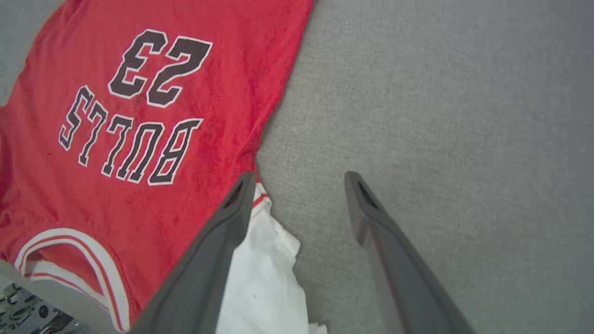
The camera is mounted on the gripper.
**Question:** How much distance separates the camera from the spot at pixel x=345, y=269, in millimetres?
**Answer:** 181 mm.

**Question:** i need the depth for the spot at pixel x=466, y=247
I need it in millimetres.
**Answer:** 176 mm.

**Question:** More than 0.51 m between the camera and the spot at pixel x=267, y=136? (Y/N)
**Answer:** N.

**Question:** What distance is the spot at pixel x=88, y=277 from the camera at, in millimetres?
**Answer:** 205 mm.

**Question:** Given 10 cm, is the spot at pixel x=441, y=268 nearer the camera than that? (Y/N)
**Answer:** N.

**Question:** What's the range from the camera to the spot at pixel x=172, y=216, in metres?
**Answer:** 0.198 m.

